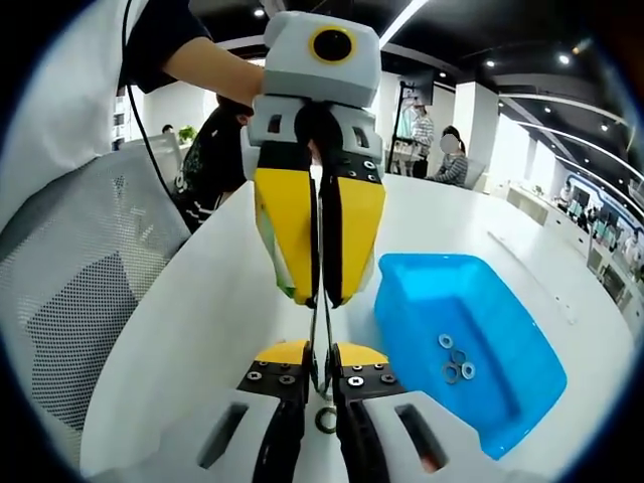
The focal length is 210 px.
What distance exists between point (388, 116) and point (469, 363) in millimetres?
4467

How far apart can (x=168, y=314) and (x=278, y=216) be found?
0.550ft

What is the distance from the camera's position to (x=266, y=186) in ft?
0.228

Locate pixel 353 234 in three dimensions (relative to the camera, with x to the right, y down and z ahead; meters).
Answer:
(0.010, -0.004, 0.070)

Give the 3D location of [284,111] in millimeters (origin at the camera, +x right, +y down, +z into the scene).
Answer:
(-23, -78, 104)

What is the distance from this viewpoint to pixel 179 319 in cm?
14.7

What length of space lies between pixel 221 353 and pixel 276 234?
12.3 centimetres

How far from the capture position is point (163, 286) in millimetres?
176

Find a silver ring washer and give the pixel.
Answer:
(325, 420)

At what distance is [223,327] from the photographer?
151 millimetres

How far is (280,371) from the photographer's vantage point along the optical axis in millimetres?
73

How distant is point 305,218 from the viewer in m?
0.067

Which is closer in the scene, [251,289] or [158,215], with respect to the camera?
[251,289]

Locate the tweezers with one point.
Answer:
(313, 337)

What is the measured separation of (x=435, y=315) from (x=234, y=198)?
0.403 metres

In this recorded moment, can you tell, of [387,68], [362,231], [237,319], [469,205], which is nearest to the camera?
[362,231]

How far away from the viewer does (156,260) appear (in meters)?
0.212

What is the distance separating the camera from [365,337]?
157 mm

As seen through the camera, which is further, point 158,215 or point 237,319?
point 158,215
